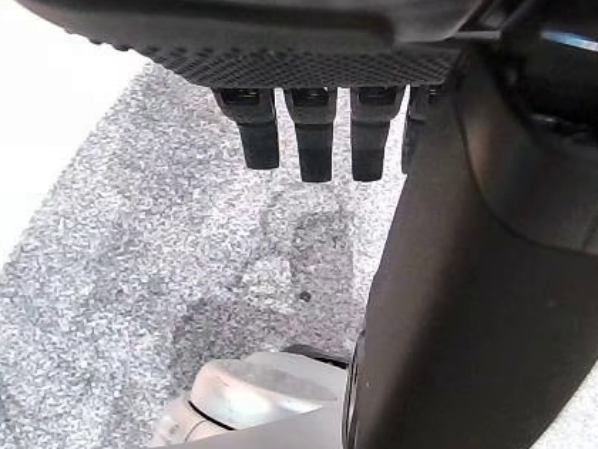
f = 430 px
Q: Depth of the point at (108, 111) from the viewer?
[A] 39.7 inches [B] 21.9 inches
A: [B]
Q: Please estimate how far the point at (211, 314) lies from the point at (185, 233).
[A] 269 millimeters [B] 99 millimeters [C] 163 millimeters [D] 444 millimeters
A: [B]
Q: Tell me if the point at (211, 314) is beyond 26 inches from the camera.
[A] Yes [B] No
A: [B]
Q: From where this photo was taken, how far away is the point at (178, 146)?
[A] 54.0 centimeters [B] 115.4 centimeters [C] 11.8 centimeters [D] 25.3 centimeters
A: [A]
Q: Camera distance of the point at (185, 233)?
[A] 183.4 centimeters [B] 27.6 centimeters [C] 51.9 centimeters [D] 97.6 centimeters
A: [C]
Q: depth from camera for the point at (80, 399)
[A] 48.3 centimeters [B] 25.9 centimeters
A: [A]
